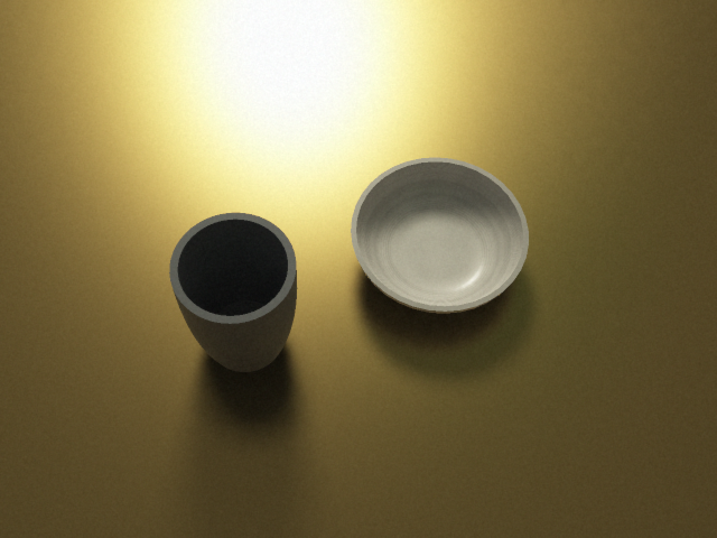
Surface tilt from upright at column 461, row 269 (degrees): 90
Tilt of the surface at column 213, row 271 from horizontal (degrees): 84
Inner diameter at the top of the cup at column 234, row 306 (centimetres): 5.2
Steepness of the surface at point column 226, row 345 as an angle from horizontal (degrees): 87
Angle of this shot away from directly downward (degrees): 28
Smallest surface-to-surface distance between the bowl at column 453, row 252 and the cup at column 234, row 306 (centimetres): 4.2
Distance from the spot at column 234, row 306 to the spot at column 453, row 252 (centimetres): 12.7
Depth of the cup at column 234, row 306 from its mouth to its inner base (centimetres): 7.4
